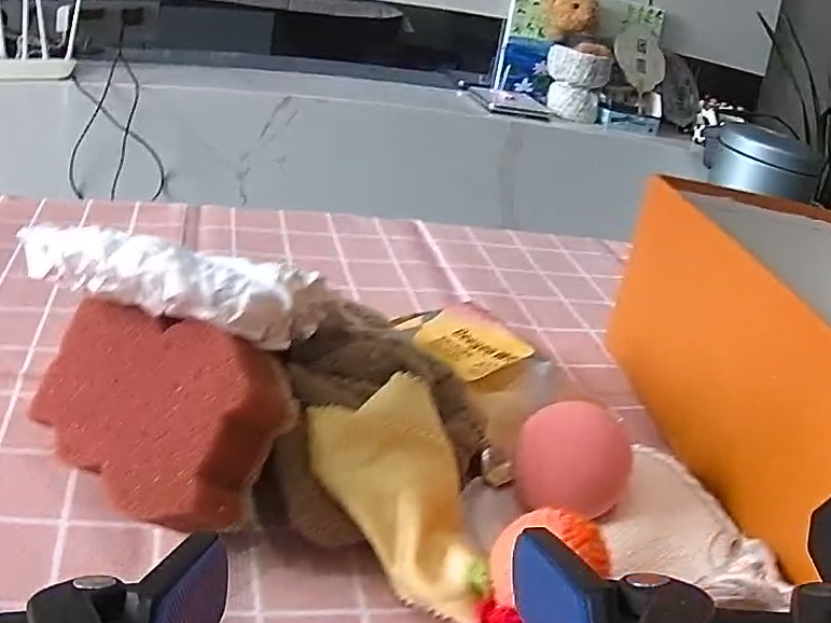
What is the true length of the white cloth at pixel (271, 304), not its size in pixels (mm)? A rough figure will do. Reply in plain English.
A ruler laid along the white cloth at pixel (271, 304) would read about 126 millimeters.
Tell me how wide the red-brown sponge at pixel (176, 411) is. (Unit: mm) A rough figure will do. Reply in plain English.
The red-brown sponge at pixel (176, 411) has a width of 72 millimeters.
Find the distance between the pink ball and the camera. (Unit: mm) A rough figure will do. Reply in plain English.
The range from the camera to the pink ball is 310 millimeters.
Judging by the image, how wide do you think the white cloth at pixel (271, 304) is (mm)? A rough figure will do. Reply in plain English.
Measured across, the white cloth at pixel (271, 304) comes to 25 millimeters.
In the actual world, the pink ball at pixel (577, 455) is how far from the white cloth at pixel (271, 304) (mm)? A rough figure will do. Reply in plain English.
From the pink ball at pixel (577, 455) to the white cloth at pixel (271, 304) it is 133 millimeters.
